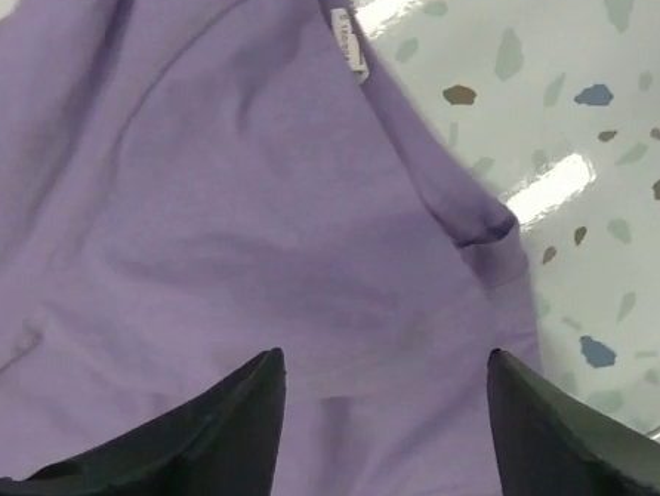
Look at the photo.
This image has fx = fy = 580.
the spot at (270, 406) vs the spot at (181, 197) farther: the spot at (181, 197)
the lavender cloth at (169, 199) to the spot at (620, 136) dist: 204mm
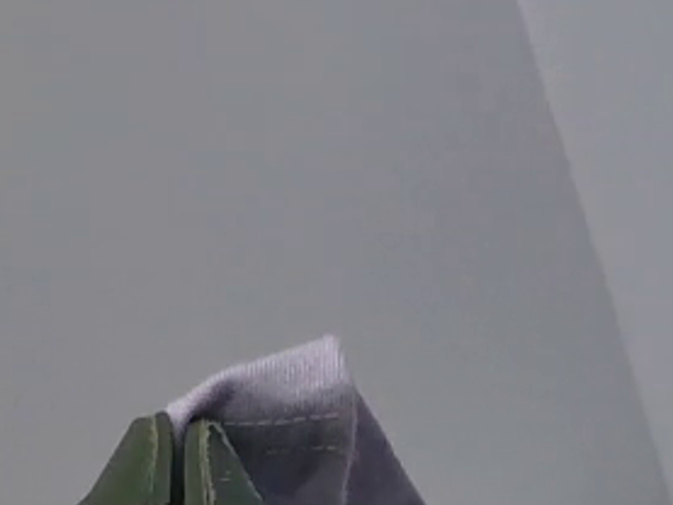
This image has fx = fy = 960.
the spot at (244, 93) vs the shirt at (309, 428) farther: the spot at (244, 93)
the shirt at (309, 428) to the spot at (360, 139) dist: 668mm
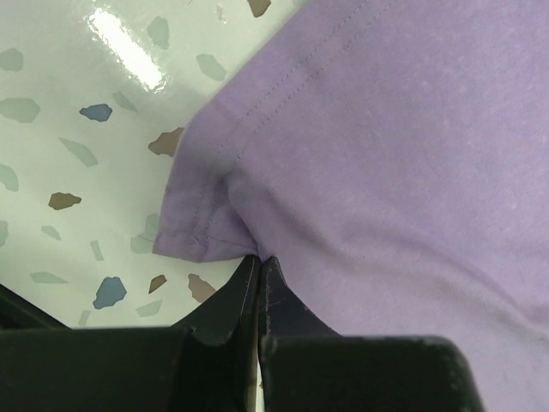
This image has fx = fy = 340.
the hem at (207, 233) to the spot at (23, 184) dist: 75mm
